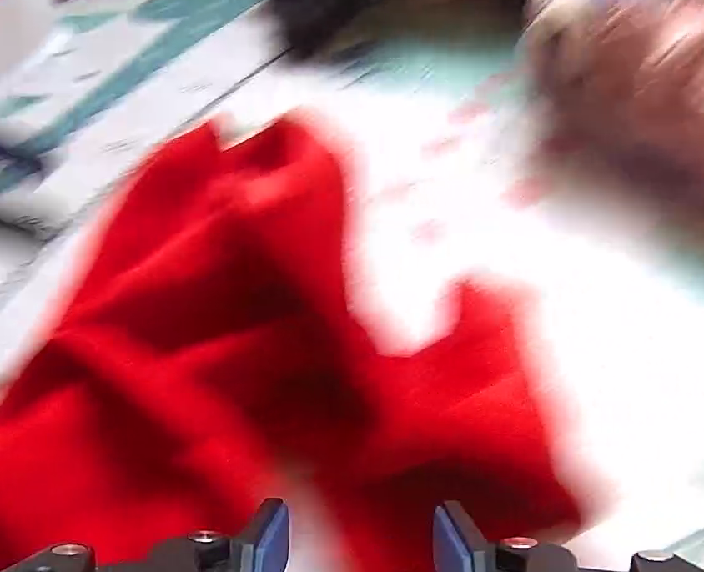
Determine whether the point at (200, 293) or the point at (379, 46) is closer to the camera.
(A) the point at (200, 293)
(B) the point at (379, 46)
(A)
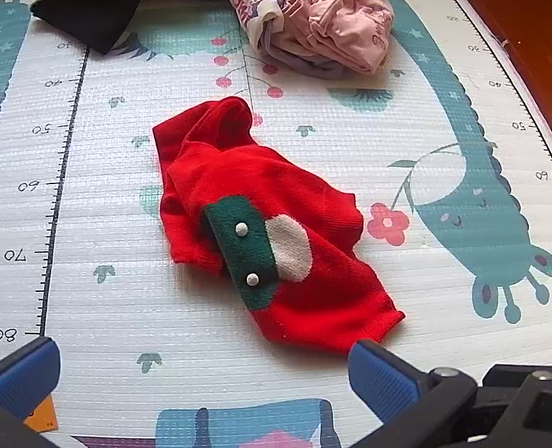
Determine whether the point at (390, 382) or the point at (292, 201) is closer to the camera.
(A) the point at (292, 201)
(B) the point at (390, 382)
(B)
